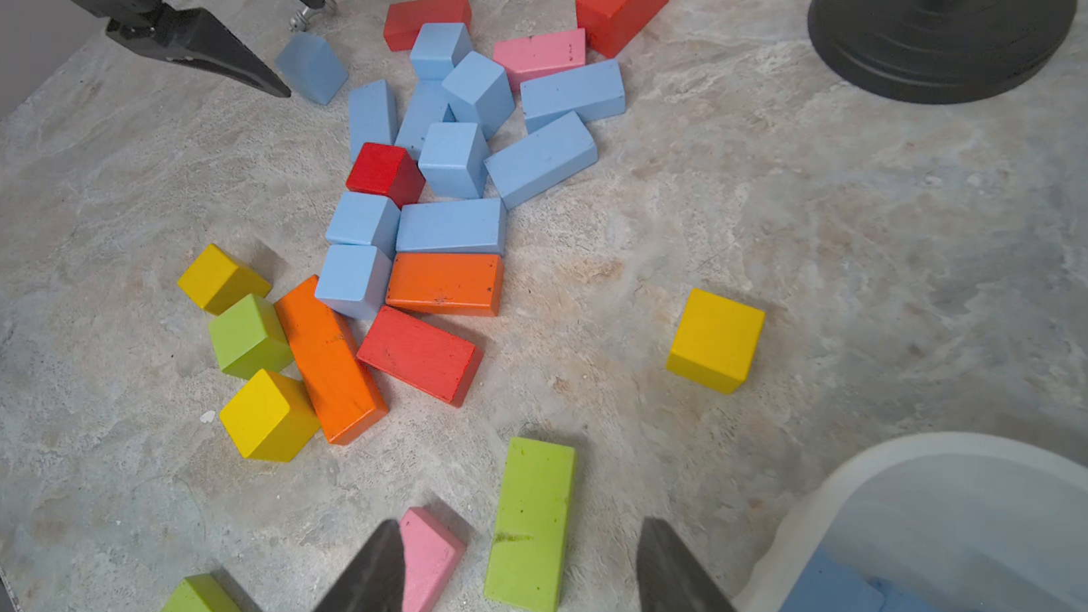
[request] where is the green brick at pixel (533, 524) relative to the white bin at pixel (936, 449) in camera left/right, up/down, forward/back terms? Give it in mm. Use signs: + is right and down and forward. Return JSON.
[reply] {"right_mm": -113, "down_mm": 51, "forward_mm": 62}
[request] Answer right or left: where is the white bin at pixel (936, 449) relative to the pink brick at pixel (430, 565) in the photo? Return JSON.
[reply] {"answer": "right"}
[request] Would you say the green brick at pixel (533, 524) is narrower than 70 mm? Return JSON.
[reply] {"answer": true}
[request] Is the pink brick at pixel (430, 565) supposed to come closer to the camera or go farther from the camera to get to the white bin at pixel (936, 449)? Return JSON.
[reply] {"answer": "closer"}
[request] From the pink brick at pixel (430, 565), is the white bin at pixel (936, 449) down or up in the frame? Return JSON.
[reply] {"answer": "up"}
